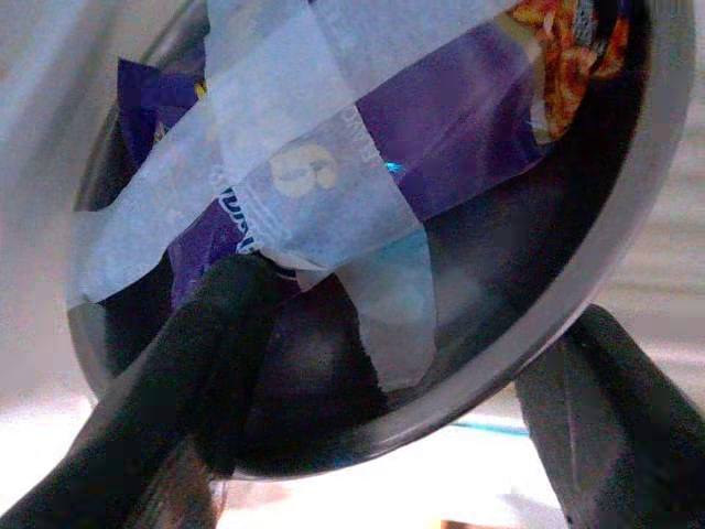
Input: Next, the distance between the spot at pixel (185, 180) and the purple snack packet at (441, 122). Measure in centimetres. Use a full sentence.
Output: The real-world distance between the spot at pixel (185, 180) and the purple snack packet at (441, 122) is approximately 6.0 cm.
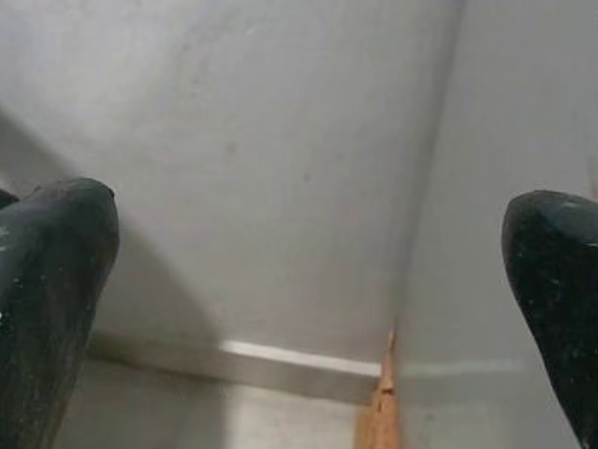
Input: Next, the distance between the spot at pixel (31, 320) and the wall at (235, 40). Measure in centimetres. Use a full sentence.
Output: The real-world distance between the spot at pixel (31, 320) and the wall at (235, 40) is approximately 60.2 cm.
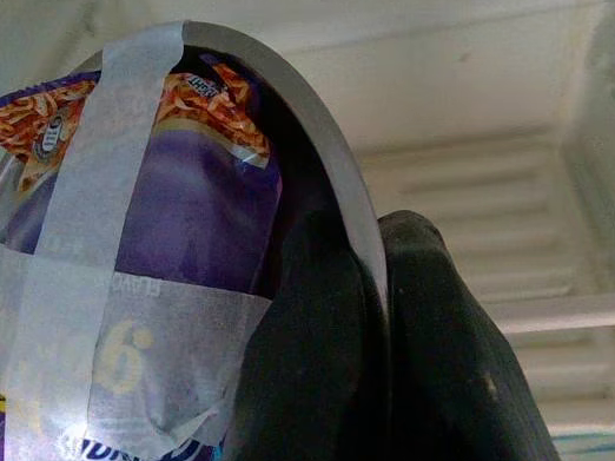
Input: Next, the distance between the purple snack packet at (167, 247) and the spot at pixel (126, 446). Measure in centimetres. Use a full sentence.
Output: The real-world distance between the purple snack packet at (167, 247) and the spot at pixel (126, 446) is approximately 3.8 cm.
